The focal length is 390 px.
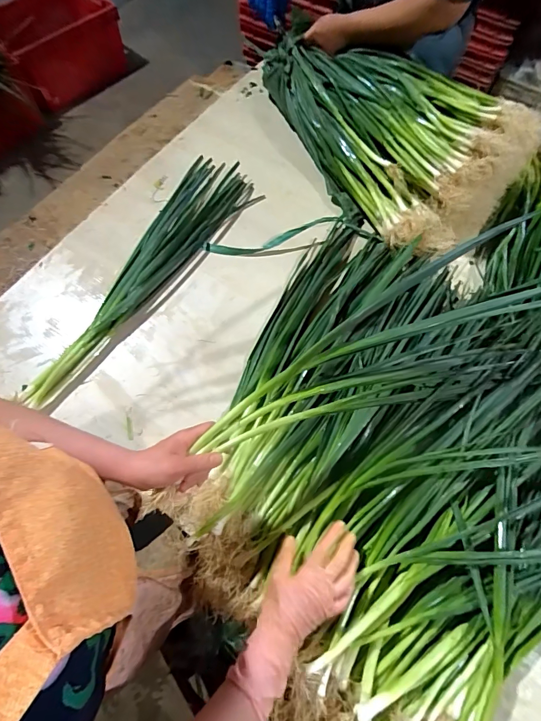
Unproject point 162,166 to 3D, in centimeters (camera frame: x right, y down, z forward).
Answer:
(-27.0, -48.4, 96.3)

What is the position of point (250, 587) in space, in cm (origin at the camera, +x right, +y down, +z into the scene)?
(-3.0, 33.9, 57.4)

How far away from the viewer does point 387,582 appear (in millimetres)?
547

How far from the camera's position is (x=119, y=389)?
28.60 inches

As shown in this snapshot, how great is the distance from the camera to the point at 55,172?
209.6 cm

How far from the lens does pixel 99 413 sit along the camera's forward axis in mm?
706

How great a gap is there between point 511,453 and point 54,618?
582 mm

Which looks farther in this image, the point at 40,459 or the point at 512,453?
the point at 512,453

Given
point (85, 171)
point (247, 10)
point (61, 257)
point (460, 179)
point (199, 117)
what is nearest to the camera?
point (460, 179)

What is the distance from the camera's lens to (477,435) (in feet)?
1.848

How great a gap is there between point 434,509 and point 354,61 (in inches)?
38.25

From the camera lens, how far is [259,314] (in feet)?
2.596

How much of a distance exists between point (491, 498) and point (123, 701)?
4.369 ft

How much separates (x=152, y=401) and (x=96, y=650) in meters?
0.483

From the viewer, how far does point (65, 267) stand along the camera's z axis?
0.831m

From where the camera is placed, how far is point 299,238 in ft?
2.780

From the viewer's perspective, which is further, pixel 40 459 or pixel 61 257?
pixel 61 257

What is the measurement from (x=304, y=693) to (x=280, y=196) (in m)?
0.919

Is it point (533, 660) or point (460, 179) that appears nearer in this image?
point (533, 660)

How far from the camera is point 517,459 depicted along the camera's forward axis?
22.19 inches

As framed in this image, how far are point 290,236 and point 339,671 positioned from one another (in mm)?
764

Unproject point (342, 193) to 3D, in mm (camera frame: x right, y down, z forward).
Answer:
(166, -388, 896)

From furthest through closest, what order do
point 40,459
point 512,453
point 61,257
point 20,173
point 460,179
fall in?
point 20,173 → point 61,257 → point 460,179 → point 512,453 → point 40,459
